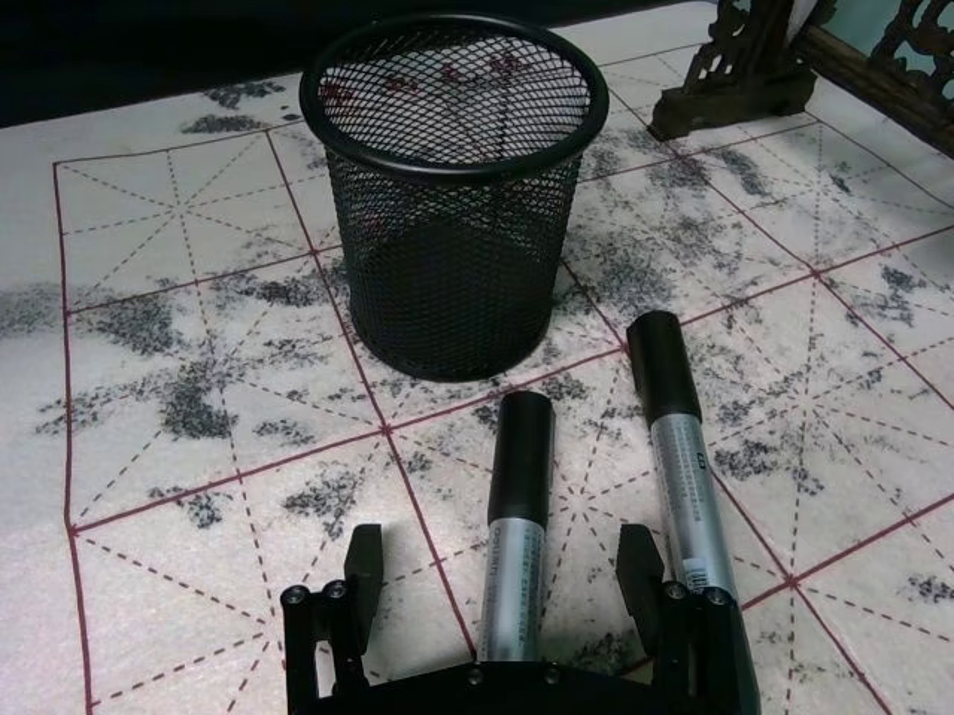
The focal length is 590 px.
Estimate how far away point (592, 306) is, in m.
0.245
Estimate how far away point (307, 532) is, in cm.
18.5
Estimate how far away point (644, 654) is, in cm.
16.8
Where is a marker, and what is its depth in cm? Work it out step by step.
Position in the image: (517, 507)
Edge pixels: (489, 525), (544, 529)
Span in pixels = sqrt((544 - 489)^2 + (529 - 525)^2) = 55 px
True span ≈ 1.6 cm
Distance from the camera = focal length * true span / span in pixels = 590 * 1.6 / 55 = 17.2 cm
